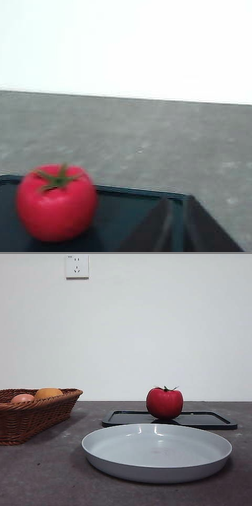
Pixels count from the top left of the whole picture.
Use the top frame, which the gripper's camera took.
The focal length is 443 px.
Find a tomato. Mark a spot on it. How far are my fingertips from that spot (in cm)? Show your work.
Where the fingertips would meet: pixel (178, 211), depth ≈ 12.3 cm
Tomato: pixel (56, 202), depth ≈ 43.2 cm
Forward = object depth − fingertip depth = 43.2 − 12.3 = 30.9 cm
Right of the fingertips ≈ -11.6 cm
Down from the fingertips ≈ 6.5 cm
Total distance = √(forward² + right² + down²) = √(30.9² + (-11.6)² + 6.5²) = 33.6 cm
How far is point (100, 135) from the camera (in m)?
0.682
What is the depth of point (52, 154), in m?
0.634
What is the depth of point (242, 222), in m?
0.487
